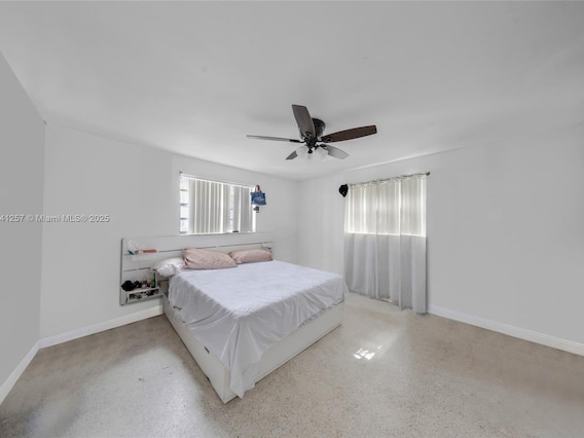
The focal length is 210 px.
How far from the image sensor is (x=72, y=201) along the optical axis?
270cm

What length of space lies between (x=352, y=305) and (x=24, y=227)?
12.7ft

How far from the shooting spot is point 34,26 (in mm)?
1269

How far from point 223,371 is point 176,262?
6.33ft

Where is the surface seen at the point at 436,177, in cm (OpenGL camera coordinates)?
(221, 63, -307)

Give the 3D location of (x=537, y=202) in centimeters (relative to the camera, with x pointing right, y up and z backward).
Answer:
(288, 20, -228)

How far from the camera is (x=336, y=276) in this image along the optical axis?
2.80 m

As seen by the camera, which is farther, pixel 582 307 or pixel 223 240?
pixel 223 240

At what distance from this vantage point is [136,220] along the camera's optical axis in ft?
10.3

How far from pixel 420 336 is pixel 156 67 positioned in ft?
12.0

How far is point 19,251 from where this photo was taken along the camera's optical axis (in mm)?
1980

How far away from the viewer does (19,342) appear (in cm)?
202

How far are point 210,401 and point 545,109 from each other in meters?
3.87

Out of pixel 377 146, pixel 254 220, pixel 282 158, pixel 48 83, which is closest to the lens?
pixel 48 83

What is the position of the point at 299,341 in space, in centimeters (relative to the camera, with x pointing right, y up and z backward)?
(10, -129, -224)

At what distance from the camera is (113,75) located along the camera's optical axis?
1653 mm

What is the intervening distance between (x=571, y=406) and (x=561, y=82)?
8.09ft

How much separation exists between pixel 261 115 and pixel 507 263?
3.39 meters

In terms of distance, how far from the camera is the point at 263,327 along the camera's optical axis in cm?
186

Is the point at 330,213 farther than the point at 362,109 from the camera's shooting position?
Yes

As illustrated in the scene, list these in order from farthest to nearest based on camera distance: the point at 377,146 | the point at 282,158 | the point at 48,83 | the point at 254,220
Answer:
the point at 254,220
the point at 282,158
the point at 377,146
the point at 48,83

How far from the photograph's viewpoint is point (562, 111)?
1839mm

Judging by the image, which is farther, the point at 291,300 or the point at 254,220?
the point at 254,220
